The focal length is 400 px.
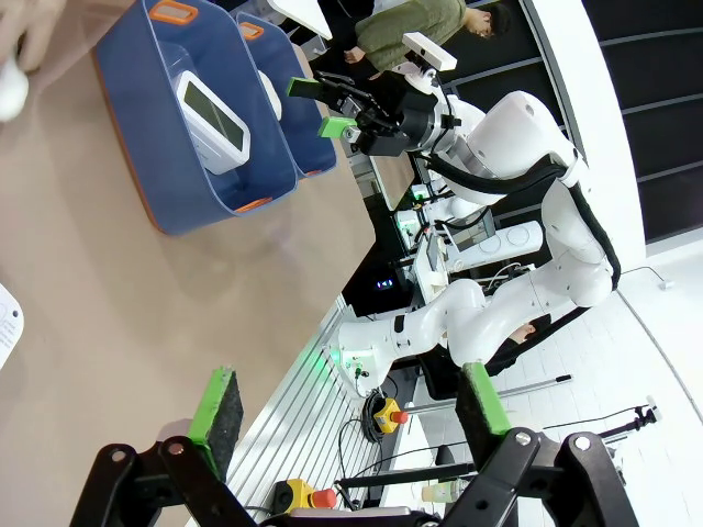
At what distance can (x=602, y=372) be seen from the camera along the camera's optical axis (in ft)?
8.50

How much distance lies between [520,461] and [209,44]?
22.99 inches

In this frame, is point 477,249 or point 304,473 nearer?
point 304,473

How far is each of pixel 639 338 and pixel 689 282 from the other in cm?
87.5

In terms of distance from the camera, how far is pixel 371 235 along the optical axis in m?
1.10

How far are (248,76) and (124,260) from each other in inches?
11.85

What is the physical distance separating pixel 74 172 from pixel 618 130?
3915 mm

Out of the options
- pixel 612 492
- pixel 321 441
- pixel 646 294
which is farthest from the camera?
pixel 646 294

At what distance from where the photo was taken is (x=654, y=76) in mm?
2576

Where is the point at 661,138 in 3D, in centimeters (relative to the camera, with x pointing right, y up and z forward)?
(293.8, 123.6, 280.4)

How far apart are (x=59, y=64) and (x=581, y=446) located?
480 millimetres

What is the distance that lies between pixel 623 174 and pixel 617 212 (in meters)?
0.38

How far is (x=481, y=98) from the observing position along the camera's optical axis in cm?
330.9

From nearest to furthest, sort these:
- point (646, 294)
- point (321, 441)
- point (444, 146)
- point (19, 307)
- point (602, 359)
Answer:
point (19, 307), point (444, 146), point (321, 441), point (602, 359), point (646, 294)

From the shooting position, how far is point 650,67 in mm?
2548

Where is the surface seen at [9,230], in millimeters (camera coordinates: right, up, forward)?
(-265, 31, 227)

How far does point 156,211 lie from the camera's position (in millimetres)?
372

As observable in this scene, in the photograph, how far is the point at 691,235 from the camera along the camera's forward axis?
3056 mm

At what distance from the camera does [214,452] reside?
0.10 metres

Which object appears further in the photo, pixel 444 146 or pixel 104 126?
pixel 444 146

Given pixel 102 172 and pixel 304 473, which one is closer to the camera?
pixel 102 172

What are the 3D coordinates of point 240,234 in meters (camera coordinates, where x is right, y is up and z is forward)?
(-0.152, 0.048, 0.530)

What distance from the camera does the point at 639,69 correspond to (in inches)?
102.38
